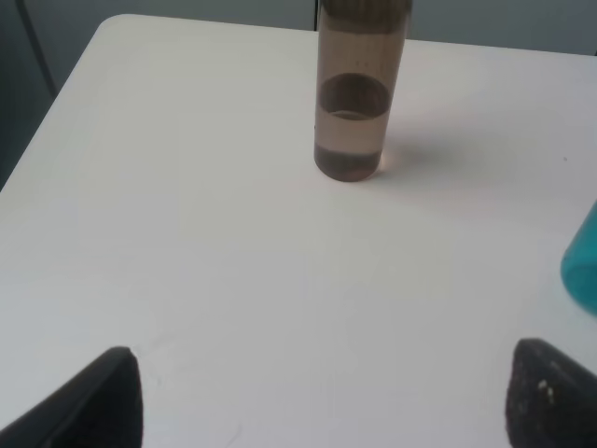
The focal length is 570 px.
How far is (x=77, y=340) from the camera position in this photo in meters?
0.385

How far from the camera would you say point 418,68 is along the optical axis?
61.6 cm

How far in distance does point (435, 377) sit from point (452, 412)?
0.024 metres

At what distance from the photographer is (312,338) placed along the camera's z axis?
0.392 m

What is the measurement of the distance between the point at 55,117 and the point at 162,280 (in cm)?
22.5

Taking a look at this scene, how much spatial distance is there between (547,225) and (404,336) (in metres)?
0.174

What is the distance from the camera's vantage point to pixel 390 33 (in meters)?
0.399

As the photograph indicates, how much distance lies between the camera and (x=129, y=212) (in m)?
0.464

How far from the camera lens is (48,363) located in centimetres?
37.3

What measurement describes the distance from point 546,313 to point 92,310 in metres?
0.324

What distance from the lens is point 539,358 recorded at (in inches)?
3.80

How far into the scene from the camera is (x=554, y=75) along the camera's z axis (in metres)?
0.616

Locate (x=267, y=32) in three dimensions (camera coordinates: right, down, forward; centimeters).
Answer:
(-3.5, -21.6, 65.1)

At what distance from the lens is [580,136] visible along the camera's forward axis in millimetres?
551

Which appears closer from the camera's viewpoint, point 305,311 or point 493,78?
point 305,311

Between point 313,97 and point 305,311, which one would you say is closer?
point 305,311

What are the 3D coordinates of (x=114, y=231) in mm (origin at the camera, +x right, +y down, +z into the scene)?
(-145, 8, 450)

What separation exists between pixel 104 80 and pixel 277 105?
0.582 feet

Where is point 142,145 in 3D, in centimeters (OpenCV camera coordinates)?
(-14.1, -6.9, 51.9)

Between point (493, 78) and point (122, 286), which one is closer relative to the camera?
point (122, 286)

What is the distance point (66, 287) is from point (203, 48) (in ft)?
1.068
